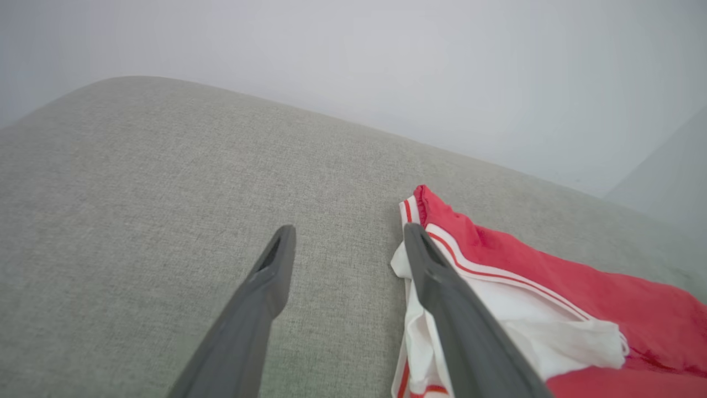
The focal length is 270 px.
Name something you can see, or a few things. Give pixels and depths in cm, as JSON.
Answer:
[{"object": "garment", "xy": [552, 277], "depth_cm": 21.0}]

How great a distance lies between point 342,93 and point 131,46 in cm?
37.3

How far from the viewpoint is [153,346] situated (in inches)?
5.21

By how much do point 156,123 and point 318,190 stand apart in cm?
18.7

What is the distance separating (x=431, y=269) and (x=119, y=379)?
155 millimetres

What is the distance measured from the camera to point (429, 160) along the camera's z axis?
0.32m

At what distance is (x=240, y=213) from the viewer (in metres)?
0.20

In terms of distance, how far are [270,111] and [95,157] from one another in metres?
0.18

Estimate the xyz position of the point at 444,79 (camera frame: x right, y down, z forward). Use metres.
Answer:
(0.168, -0.196, 0.489)

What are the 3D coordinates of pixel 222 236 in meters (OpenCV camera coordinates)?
(-0.090, 0.034, 0.186)

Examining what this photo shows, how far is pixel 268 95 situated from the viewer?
1.669 feet

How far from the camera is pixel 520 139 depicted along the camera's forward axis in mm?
564

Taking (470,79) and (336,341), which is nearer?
(336,341)

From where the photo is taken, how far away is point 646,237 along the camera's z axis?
11.63 inches

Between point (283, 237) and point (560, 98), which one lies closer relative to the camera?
point (283, 237)

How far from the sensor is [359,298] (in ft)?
0.57

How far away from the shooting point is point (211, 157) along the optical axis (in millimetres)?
247

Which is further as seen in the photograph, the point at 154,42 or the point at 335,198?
the point at 154,42
